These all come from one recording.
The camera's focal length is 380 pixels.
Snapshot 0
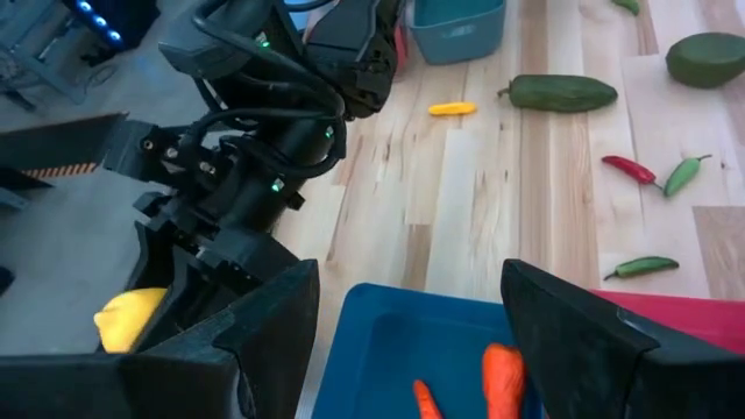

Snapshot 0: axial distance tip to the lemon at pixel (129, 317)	9.3 centimetres
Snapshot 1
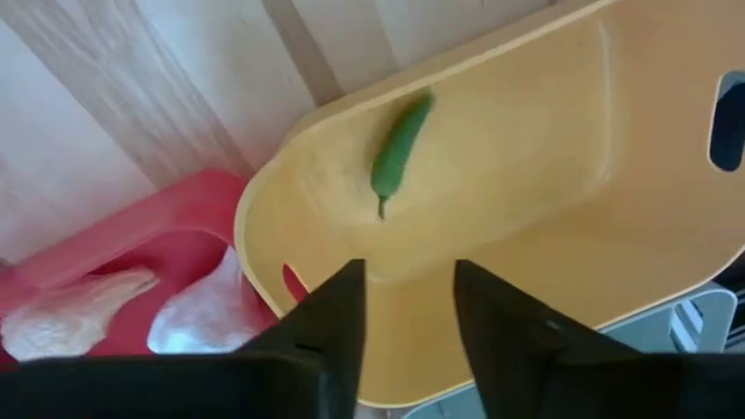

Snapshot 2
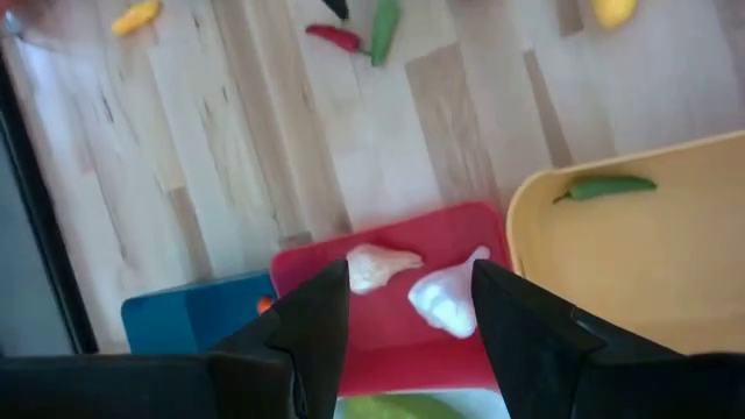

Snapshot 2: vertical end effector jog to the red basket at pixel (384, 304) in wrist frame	Down 14.2 centimetres
